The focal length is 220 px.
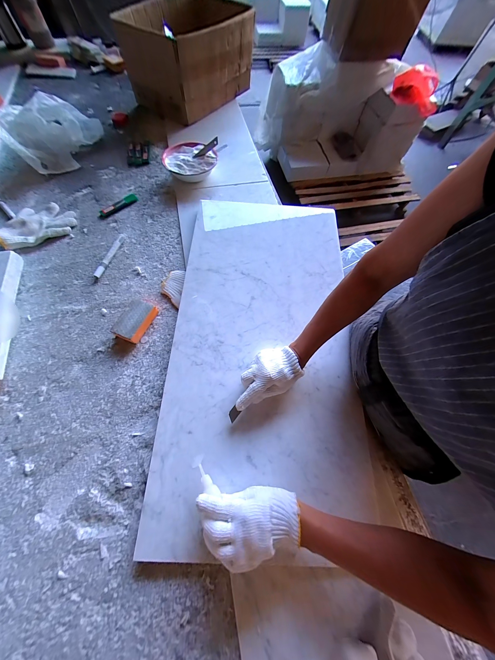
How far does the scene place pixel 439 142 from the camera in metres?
1.833

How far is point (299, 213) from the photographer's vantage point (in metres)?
0.629

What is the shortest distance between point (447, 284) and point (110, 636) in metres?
0.630

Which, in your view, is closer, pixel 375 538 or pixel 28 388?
pixel 375 538

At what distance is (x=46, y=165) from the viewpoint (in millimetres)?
696

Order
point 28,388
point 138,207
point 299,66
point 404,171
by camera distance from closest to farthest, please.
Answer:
point 28,388, point 138,207, point 299,66, point 404,171

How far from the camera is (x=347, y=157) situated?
1509 mm

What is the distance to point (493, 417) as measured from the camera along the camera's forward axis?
0.527ft

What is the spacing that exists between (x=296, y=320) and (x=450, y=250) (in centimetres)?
32.8

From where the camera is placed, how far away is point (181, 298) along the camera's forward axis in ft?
1.703

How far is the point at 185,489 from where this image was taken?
1.217 ft

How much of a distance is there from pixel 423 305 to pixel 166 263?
0.563 meters

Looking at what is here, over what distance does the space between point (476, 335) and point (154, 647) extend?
0.571 meters

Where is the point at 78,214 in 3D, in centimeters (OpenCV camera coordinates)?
(-50.3, -34.4, 64.6)

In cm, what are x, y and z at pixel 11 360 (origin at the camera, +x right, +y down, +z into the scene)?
(-50.9, 6.5, 46.8)

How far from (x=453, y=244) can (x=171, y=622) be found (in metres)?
0.603

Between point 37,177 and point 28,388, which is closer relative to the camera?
point 28,388

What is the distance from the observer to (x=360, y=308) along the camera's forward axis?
1.227ft

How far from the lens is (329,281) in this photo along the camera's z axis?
54.5cm

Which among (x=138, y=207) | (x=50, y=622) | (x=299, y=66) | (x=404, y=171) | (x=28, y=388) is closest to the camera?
(x=50, y=622)

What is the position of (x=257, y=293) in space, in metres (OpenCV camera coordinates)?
(0.024, -0.089, 0.528)

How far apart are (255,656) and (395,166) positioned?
2.351 meters

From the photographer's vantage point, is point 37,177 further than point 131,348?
Yes
